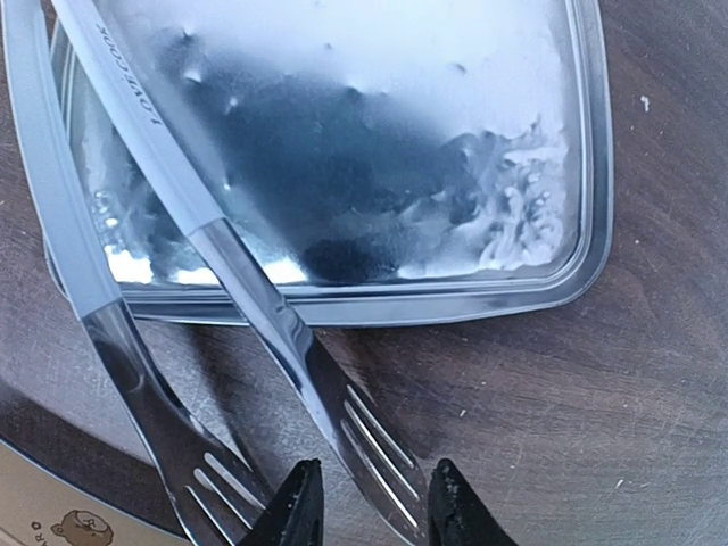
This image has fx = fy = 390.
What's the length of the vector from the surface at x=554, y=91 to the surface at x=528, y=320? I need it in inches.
approx 3.1 in
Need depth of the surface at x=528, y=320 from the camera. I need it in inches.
That's 4.9 in.
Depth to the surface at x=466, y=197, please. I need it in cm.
Roughly 11.2 cm from the viewpoint.
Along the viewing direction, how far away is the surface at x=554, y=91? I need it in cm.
It's 10.9 cm away.
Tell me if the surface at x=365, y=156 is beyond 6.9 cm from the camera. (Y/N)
Y
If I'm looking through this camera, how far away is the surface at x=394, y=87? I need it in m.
Roughly 0.105 m from the viewpoint.
